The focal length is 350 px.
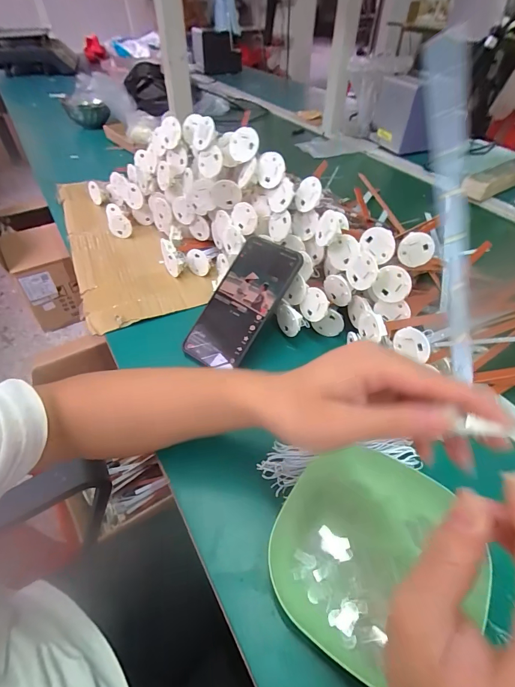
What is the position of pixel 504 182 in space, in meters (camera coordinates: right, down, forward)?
(0.489, -0.319, 0.688)

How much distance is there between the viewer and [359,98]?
87.7cm

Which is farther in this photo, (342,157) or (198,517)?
(342,157)

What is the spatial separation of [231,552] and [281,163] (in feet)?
1.284

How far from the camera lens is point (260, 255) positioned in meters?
0.404

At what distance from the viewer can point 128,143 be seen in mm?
791

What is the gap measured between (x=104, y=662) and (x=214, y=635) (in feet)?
0.669

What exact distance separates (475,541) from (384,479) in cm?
18.1

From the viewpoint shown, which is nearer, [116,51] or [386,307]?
[386,307]

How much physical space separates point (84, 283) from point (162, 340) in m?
0.143

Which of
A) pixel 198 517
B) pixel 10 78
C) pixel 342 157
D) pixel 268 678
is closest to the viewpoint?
pixel 268 678

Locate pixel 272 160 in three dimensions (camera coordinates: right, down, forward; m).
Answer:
(0.017, -0.213, 0.404)

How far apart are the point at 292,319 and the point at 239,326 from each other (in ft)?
0.201

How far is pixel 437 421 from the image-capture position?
0.183m

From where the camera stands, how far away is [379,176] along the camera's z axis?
0.899m

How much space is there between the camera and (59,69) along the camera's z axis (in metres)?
1.178

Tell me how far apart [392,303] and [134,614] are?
1.883 feet

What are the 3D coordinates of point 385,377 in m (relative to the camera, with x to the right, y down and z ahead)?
(0.072, 0.019, 0.194)

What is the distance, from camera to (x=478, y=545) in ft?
0.443

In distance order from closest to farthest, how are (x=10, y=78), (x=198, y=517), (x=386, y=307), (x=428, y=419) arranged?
(x=428, y=419)
(x=198, y=517)
(x=386, y=307)
(x=10, y=78)

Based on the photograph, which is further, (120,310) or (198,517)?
(120,310)

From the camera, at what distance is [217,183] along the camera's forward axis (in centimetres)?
42.6

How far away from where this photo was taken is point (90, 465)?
481mm
